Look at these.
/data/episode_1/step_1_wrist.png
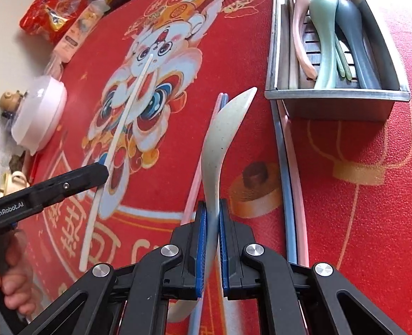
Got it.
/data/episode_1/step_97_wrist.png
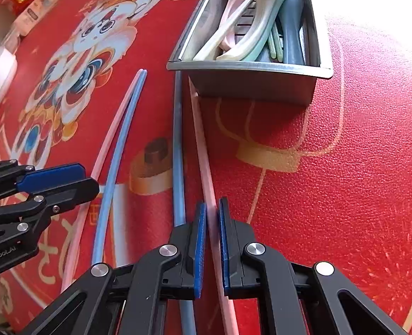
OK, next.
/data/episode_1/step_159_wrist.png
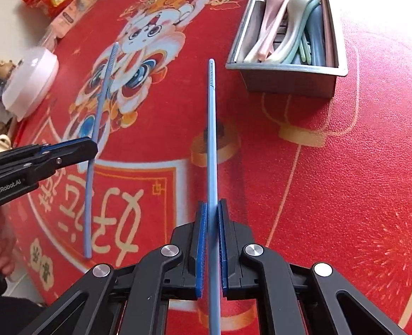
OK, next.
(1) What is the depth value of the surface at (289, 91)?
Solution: 17.3 cm
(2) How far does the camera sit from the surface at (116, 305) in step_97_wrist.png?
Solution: 6.3 cm
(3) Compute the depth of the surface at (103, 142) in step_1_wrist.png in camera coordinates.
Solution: 28.9 cm
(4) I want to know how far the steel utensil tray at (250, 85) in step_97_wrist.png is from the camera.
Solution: 12.8 cm
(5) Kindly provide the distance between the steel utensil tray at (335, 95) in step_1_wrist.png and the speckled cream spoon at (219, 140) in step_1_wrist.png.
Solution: 7.5 cm
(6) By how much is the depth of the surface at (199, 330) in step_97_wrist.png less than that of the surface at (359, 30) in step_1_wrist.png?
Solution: 2.3 cm
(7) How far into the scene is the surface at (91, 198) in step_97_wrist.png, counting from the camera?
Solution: 14.6 cm
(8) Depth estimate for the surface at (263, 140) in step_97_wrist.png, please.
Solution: 13.5 cm
